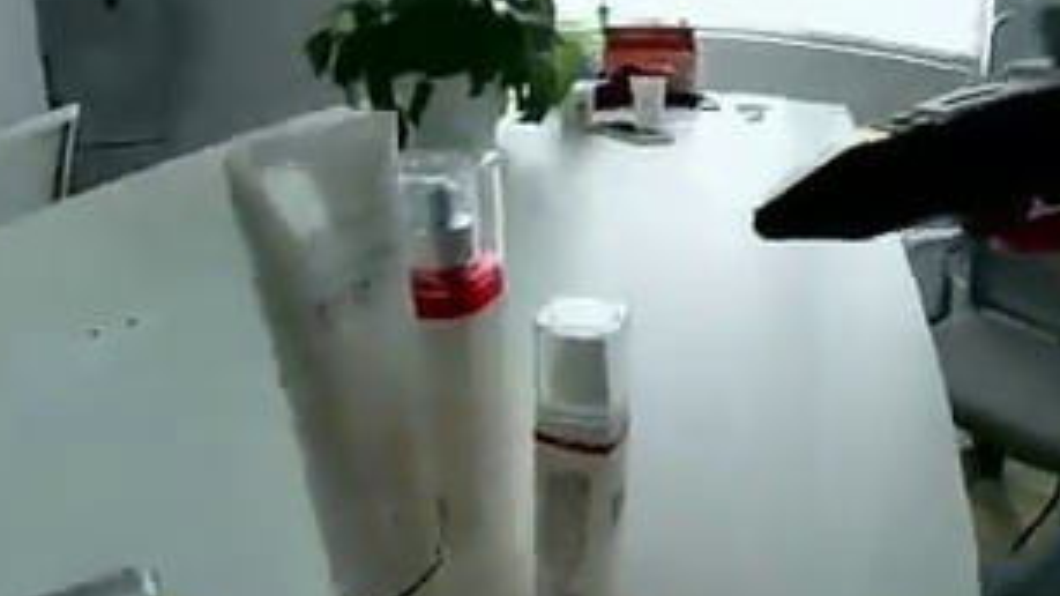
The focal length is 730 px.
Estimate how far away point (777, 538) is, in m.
0.30
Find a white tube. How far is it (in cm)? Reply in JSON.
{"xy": [310, 181], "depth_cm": 17.9}
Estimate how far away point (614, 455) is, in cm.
23.8
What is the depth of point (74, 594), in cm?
25.3
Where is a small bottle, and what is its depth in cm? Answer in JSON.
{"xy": [580, 438], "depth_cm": 23.5}
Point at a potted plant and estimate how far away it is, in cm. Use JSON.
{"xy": [465, 39], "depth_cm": 88.5}
